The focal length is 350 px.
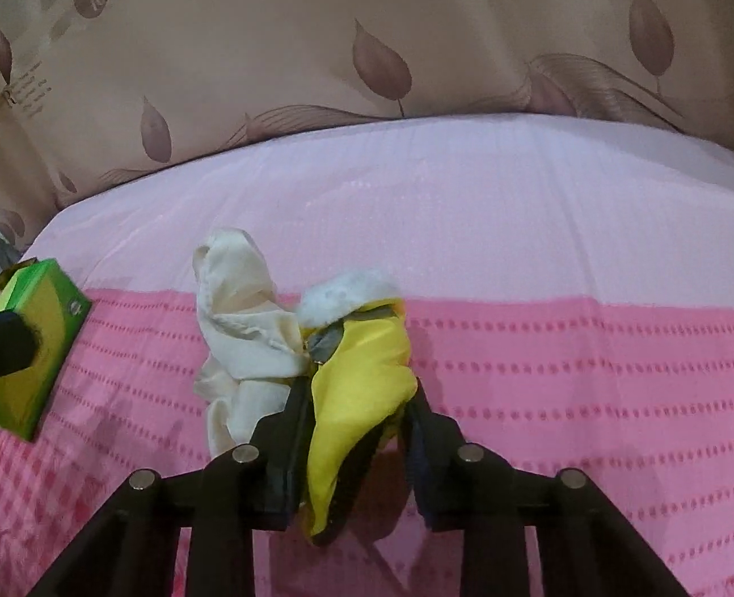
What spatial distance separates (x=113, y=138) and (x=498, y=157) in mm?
467

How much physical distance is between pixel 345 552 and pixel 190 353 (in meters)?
0.128

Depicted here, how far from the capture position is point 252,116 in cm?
30.8

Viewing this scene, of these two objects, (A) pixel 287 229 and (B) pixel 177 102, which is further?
(B) pixel 177 102

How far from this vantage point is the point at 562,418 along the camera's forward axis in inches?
4.25

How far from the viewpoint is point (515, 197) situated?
0.624 feet

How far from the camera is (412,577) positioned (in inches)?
3.39

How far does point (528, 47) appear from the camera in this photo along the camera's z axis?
207 mm

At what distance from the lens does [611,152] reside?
0.664 ft

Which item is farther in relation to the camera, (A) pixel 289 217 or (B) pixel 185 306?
(A) pixel 289 217

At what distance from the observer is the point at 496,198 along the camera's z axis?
0.193 metres

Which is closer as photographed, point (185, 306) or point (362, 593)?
point (362, 593)

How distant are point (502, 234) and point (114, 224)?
400 millimetres

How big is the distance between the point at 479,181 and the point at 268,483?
0.667ft

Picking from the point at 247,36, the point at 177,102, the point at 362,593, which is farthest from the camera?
the point at 177,102

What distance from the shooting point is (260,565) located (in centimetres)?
9.5

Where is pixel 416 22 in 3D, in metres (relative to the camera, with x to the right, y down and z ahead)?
(0.040, -0.210, 0.204)

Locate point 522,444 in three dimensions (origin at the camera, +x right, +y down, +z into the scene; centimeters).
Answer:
(5.5, 5.1, 10.7)

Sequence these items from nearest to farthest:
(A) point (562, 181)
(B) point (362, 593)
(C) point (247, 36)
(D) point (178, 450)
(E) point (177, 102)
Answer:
(B) point (362, 593)
(D) point (178, 450)
(A) point (562, 181)
(C) point (247, 36)
(E) point (177, 102)

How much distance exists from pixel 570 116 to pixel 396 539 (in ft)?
1.087

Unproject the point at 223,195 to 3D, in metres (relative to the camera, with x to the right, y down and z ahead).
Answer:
(-0.125, -0.090, 0.278)

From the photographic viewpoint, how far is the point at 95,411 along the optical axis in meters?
0.156

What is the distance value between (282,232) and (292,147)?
131 mm
